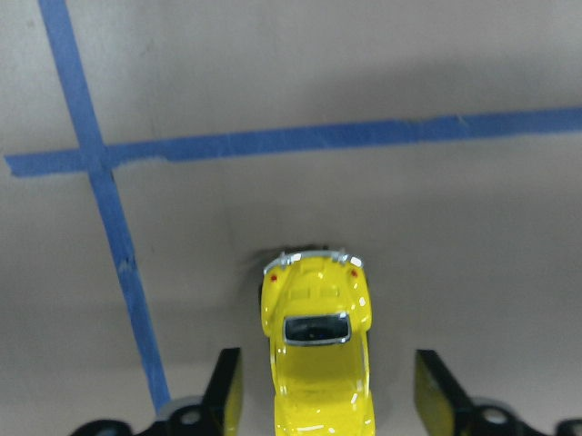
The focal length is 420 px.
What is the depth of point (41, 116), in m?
0.168
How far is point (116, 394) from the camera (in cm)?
22.0
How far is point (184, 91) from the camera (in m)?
0.163
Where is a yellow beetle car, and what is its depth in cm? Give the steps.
Location: (316, 311)
Endpoints: (270, 344), (366, 342)
Apparent size = √((366 − 270)² + (344 − 342)²) = 96 px
Actual size ≈ 3.8 cm
Depth = focal length × actual size ÷ apparent size = 420 × 3.8 ÷ 96 = 16.6 cm
